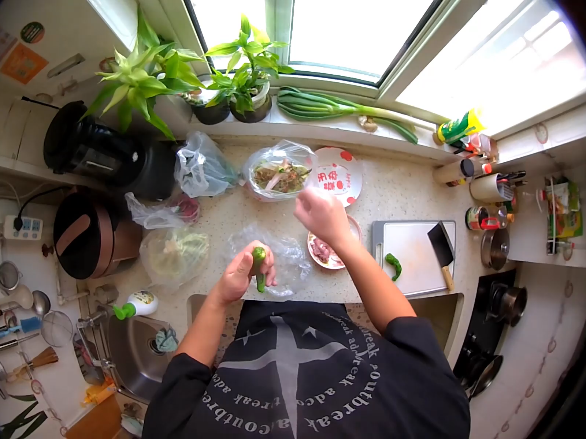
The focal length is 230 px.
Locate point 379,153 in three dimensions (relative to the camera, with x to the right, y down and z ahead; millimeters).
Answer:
(312, -231, 743)

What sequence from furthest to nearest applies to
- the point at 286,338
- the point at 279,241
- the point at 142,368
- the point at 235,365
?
the point at 142,368
the point at 279,241
the point at 286,338
the point at 235,365

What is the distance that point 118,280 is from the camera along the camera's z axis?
2.244 ft

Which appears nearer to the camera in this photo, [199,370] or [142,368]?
[199,370]

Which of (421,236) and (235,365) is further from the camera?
(421,236)

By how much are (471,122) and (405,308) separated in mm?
516

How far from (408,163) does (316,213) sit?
603 millimetres

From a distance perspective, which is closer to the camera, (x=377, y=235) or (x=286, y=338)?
(x=286, y=338)

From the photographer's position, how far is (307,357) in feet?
1.038

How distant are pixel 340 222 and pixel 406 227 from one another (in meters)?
0.481

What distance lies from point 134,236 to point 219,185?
1.112 ft

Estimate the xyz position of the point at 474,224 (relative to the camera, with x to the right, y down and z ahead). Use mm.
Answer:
(791, 28, 747)

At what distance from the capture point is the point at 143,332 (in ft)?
2.817

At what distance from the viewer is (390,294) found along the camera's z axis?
380mm

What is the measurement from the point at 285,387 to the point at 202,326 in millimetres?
209

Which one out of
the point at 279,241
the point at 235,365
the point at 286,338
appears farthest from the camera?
the point at 279,241

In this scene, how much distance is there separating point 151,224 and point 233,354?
0.427 meters

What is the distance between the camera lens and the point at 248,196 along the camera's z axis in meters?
0.742

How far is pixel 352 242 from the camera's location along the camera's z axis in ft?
1.341

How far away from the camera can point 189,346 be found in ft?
1.158

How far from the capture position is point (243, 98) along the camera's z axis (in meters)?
0.433

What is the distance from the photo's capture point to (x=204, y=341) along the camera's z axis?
1.190 ft

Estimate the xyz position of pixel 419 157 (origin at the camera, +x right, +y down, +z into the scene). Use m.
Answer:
(0.482, -0.227, 0.736)
